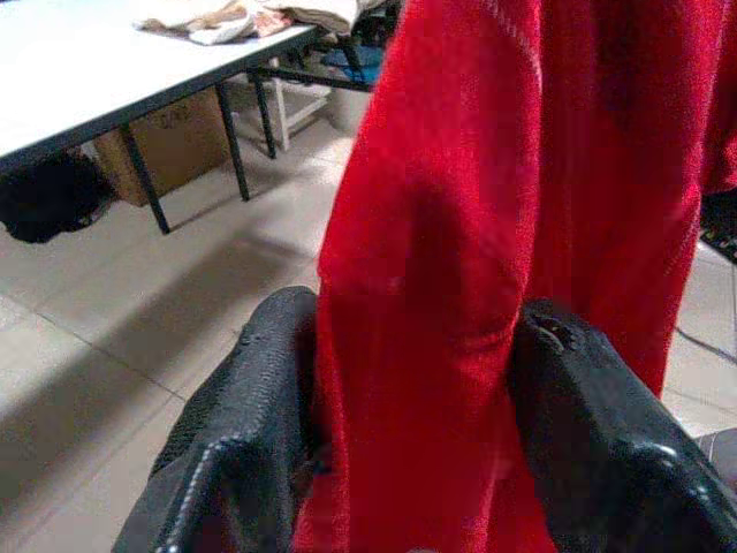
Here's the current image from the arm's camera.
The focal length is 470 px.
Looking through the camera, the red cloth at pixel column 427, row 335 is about 77 millimetres away.
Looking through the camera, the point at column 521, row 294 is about 75 millimetres away.
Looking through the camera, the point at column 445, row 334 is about 76 millimetres away.
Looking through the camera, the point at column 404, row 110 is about 65 millimetres away.
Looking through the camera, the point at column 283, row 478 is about 63 millimetres away.
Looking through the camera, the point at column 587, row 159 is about 88 millimetres away.
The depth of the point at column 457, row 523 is 101 millimetres.
